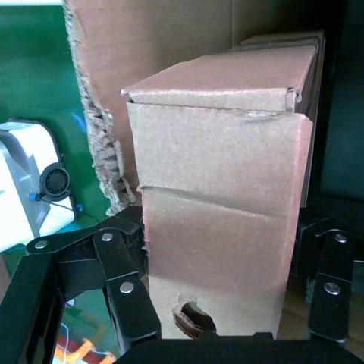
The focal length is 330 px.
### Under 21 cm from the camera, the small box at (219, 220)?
yes

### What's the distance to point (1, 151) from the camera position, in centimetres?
It's 144.0 cm away.

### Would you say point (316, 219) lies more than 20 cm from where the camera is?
no

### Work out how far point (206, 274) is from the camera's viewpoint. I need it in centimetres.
I'd say 13.5 cm.

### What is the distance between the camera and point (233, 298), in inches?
Somewhere near 5.3 in.

